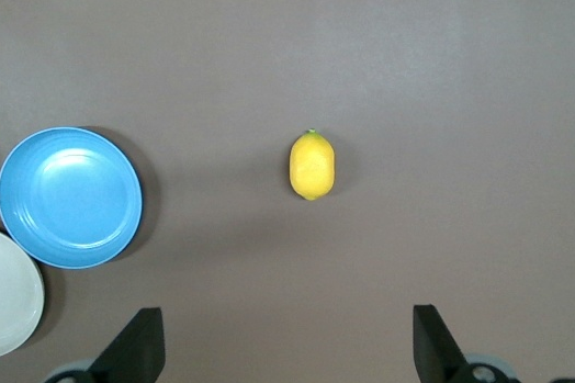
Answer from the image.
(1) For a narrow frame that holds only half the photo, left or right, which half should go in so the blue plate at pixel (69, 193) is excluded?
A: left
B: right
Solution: B
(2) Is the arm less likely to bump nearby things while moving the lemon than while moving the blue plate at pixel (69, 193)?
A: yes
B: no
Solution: A
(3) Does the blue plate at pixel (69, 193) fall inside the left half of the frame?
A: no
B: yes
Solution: B
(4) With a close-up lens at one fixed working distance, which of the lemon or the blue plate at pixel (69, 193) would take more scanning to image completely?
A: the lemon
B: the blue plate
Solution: B
